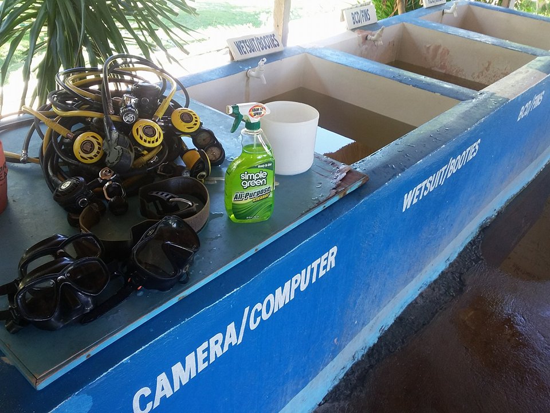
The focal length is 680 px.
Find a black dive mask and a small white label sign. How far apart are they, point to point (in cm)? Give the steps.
Black dive mask: pixel (163, 254), depth ~ 137.5 cm
Small white label sign: pixel (254, 45), depth ~ 276.8 cm
Difference in the image plane ~ 76.2 cm
Depth difference = 276.8 - 137.5 = 139.3 cm
Total distance = sqrt(difference in the image plane**2 + depth difference**2) = sqrt(76.2**2 + 139.3**2) = 158.8 cm
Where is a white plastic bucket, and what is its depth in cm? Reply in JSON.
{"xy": [291, 135], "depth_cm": 164.6}
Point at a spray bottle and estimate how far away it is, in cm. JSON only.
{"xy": [250, 168], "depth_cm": 150.0}
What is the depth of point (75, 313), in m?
1.275
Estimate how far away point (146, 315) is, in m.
1.321
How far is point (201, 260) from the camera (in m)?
1.448
